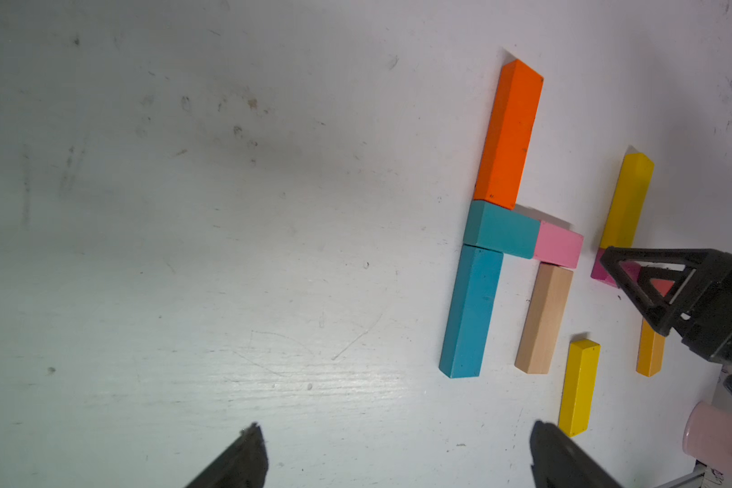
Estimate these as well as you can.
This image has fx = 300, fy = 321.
<question>Is the gap between the fingertips and the orange block at pixel [518, 93] smaller than 40 centimeters? Answer yes or no.</question>
<answer>Yes.</answer>
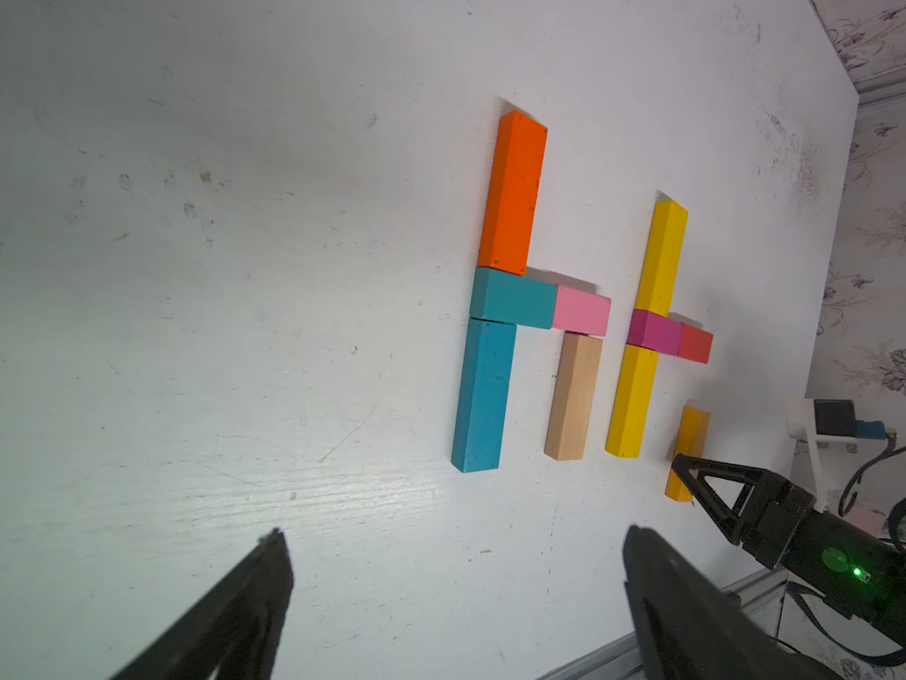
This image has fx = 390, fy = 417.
<question>Is the gap between the fingertips and the pink block at pixel [583, 308] smaller than 50 centimeters? Answer yes or no.</question>
<answer>Yes.</answer>
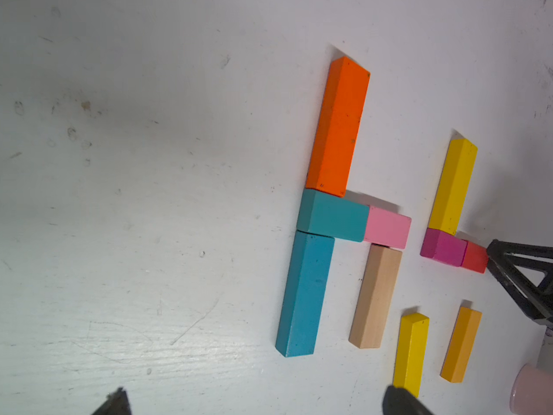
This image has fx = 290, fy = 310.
<question>Is the gap between the fingertips and the orange block at pixel [347, 84] smaller than 9 centimeters? Answer yes or no.</question>
<answer>No.</answer>
